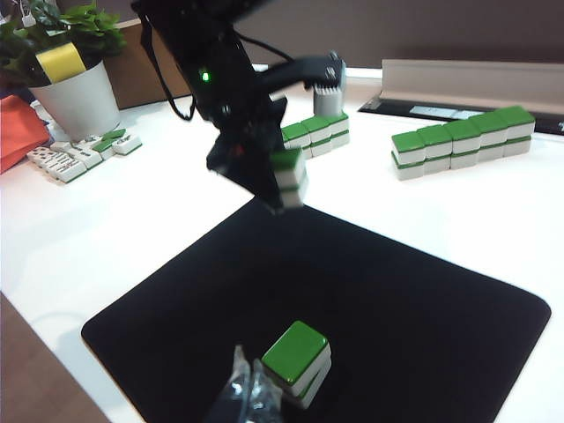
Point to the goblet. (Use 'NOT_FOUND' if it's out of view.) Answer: NOT_FOUND
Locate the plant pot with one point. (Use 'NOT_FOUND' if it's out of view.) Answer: (79, 100)
